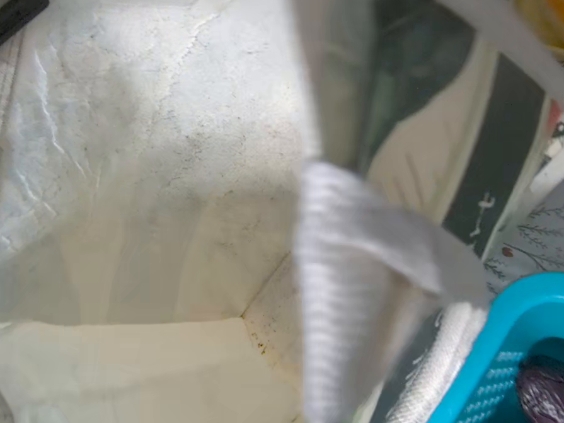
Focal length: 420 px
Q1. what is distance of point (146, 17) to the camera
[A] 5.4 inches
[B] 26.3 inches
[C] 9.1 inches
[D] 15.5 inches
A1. [C]

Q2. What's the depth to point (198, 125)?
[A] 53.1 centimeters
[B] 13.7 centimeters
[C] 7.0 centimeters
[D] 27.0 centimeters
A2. [D]

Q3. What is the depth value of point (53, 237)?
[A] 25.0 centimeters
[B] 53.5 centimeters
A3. [A]

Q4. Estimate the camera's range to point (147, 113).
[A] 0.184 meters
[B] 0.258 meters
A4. [B]

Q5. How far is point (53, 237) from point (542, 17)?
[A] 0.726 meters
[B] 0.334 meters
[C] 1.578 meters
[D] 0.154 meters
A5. [B]

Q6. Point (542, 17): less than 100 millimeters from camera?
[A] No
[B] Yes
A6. [A]

